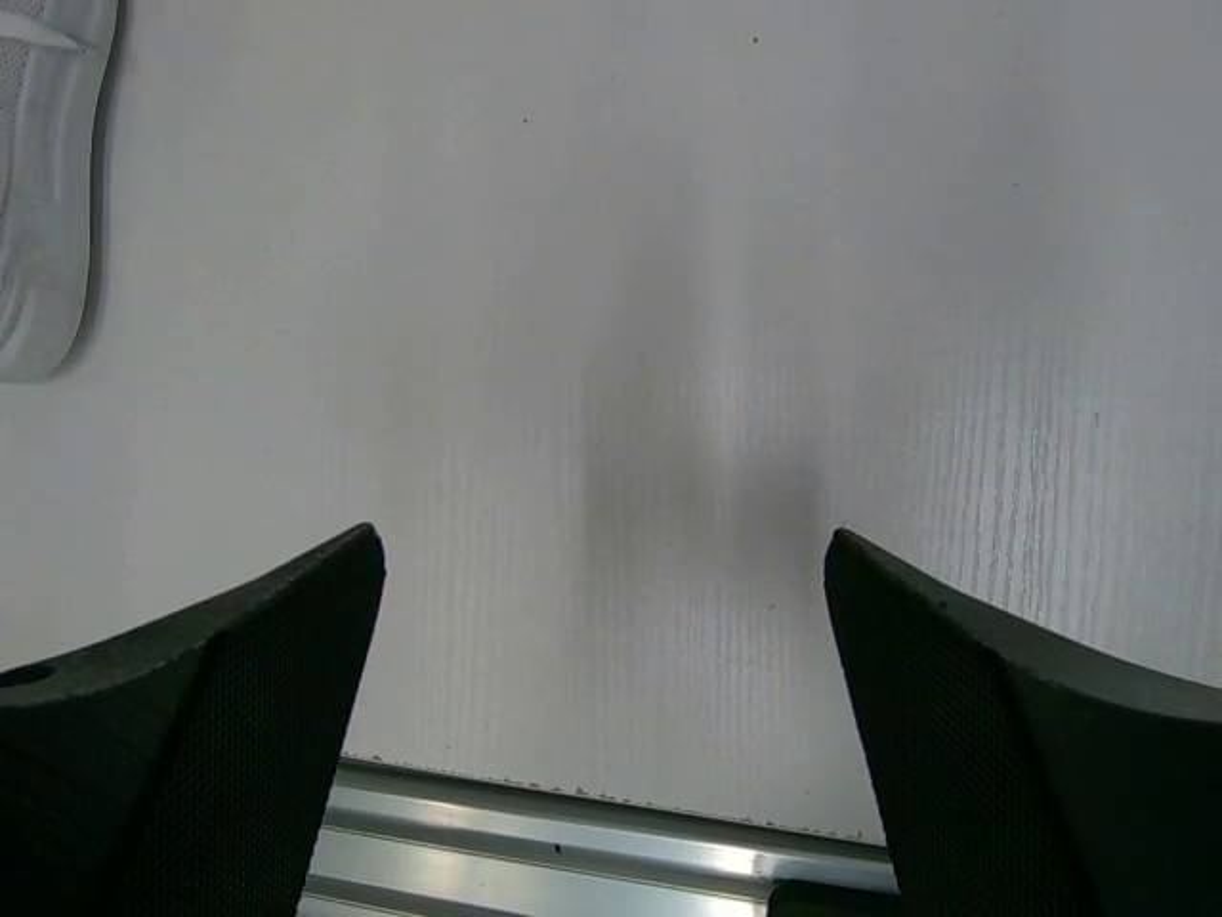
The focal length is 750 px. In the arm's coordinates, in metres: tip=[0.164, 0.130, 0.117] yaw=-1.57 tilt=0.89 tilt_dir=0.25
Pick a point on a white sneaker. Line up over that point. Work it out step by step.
White sneaker: at (52, 39)
Where the gripper would land: (697, 504)
Error right in the picture: about -0.270 m
Error up in the picture: about 0.187 m
Picture right, in the arm's axes = (cos(yaw), sin(yaw)) = (cos(-1.57), sin(-1.57)) = (0.001, -1.000)
Picture up, in the arm's axes = (-sin(yaw), cos(yaw)) = (1.000, 0.001)
Move = error right * picture right + error up * picture up = -0.270 * (0.001, -1.000) + 0.187 * (1.000, 0.001) = (0.187, 0.270) m
Target = tip + move = (0.164, 0.130) + (0.187, 0.270) = (0.351, 0.400) m
Length of the move = sqrt(0.187^2 + 0.270^2) = 0.328 m
Already lined up (within 0.02 m)? 0.328 >= 0.02, so no
